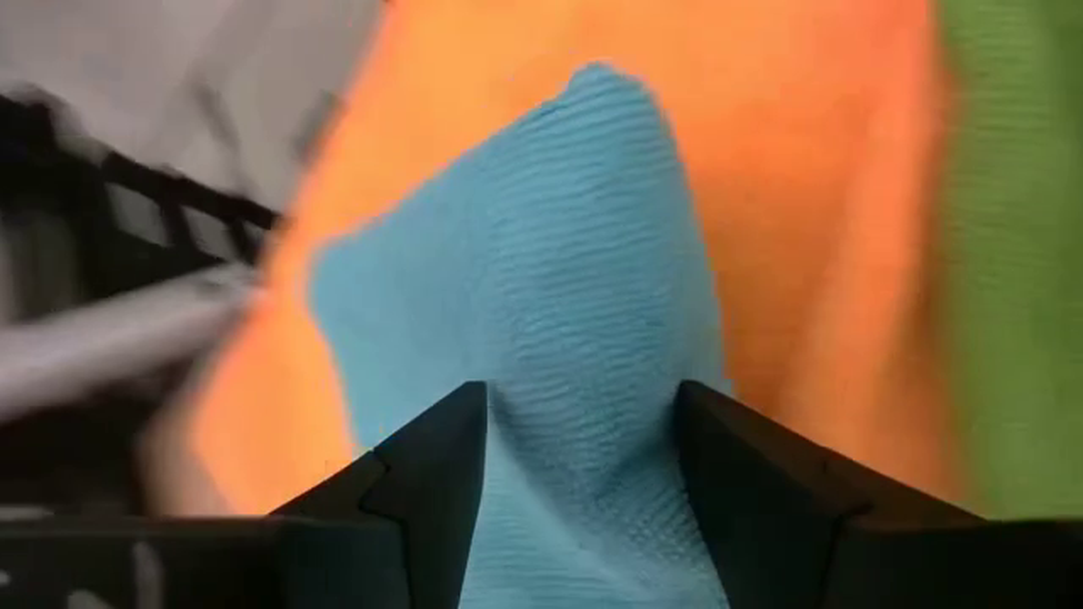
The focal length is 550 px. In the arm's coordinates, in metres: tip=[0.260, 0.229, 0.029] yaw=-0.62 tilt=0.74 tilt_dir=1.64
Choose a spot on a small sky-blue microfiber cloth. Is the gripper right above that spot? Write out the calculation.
Small sky-blue microfiber cloth: at (544, 290)
Where the gripper would land: (589, 400)
Error right in the image ≈ -0.003 m
Error up in the image ≈ 0.020 m
Image right, in the arm's axes = (cos(yaw), sin(yaw)) = (cos(-0.62), sin(-0.62)) = (0.814, -0.581)
Image up, in the arm's axes = (-sin(yaw), cos(yaw)) = (0.581, 0.814)
Move = error right * image right + error up * image up = -0.003 * (0.814, -0.581) + 0.020 * (0.581, 0.814) = (0.009, 0.018) m
Goal = tip + move = (0.260, 0.229) + (0.009, 0.018) = (0.269, 0.247) m
Length of the move = sqrt(0.009^2 + 0.018^2) = 0.02012 m
Lined up (within 0.02 m)? 0.02012 >= 0.02, so no
